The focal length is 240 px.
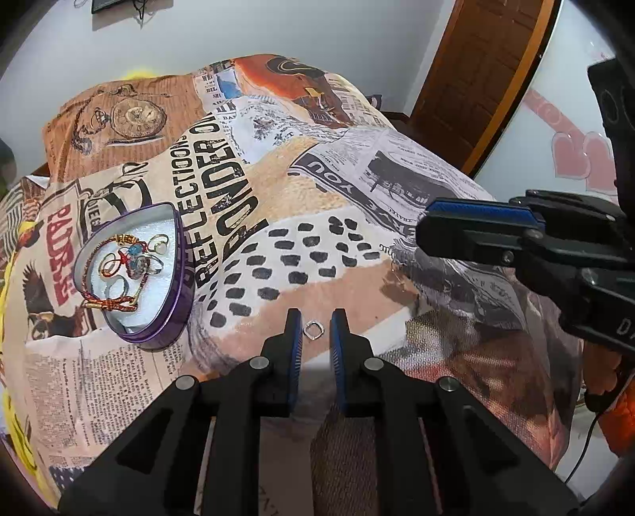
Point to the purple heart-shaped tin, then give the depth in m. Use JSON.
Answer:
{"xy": [181, 278], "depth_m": 0.134}

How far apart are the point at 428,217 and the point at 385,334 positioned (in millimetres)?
66

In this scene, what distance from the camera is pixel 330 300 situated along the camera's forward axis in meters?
0.130

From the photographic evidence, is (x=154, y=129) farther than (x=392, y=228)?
Yes

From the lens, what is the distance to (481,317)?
12.8cm

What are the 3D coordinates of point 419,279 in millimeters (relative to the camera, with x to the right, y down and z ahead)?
(65, 15, 146)

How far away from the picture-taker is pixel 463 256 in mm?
81

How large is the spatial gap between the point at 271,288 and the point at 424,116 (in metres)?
2.186

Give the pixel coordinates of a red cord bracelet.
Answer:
(115, 306)

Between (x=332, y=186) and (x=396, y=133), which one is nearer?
(x=332, y=186)

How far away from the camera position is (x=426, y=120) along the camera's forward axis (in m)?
1.696

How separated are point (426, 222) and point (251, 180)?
17.1cm

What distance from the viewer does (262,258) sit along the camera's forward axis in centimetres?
13.6

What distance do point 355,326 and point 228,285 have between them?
72mm

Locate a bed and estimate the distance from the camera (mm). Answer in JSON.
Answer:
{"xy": [357, 191], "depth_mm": 199}

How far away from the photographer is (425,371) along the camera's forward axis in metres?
0.105

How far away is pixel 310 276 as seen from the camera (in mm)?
137

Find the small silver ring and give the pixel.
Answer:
(312, 330)

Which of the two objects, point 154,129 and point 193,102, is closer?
point 154,129

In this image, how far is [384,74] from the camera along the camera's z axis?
4.732 ft

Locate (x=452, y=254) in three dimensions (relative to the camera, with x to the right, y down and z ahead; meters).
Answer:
(0.053, 0.000, 0.085)
